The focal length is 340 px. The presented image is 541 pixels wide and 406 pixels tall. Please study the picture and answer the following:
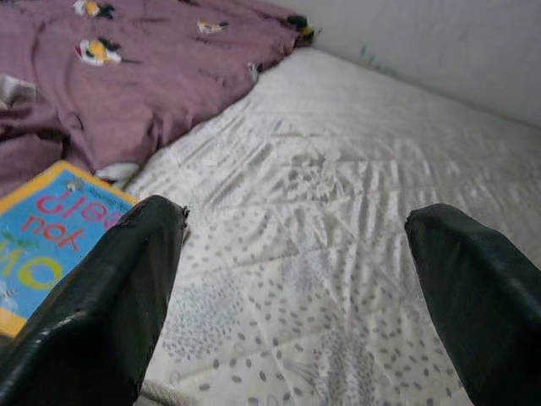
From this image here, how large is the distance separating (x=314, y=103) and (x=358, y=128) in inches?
5.41

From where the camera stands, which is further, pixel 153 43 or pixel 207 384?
pixel 153 43

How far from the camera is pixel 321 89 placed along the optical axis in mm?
994

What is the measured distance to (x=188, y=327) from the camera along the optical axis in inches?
12.82

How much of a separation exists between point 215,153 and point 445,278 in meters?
0.521

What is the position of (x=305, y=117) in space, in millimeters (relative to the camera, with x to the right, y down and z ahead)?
(81, -190, 795)

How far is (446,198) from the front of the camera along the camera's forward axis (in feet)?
2.214

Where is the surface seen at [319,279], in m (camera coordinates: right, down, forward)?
(0.060, 0.095, 0.415)

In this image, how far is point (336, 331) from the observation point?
0.365 m

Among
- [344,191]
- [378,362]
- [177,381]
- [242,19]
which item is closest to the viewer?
[177,381]

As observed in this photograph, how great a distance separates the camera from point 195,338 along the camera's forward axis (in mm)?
320

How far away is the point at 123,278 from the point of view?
2.44 inches

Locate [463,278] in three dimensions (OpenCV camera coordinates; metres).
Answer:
(0.041, 0.017, 0.073)

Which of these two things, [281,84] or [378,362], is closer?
[378,362]

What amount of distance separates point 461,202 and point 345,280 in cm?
39.2

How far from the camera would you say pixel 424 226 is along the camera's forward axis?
9.2 centimetres

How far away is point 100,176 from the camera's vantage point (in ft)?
1.387

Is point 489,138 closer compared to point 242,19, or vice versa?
point 489,138

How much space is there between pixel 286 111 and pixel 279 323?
55.5 cm

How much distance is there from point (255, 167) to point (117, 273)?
1.691ft

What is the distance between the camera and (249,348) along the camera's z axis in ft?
1.069

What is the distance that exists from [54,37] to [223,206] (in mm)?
588

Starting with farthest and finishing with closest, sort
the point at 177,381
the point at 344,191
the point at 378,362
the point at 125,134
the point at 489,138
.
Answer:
the point at 489,138
the point at 344,191
the point at 125,134
the point at 378,362
the point at 177,381
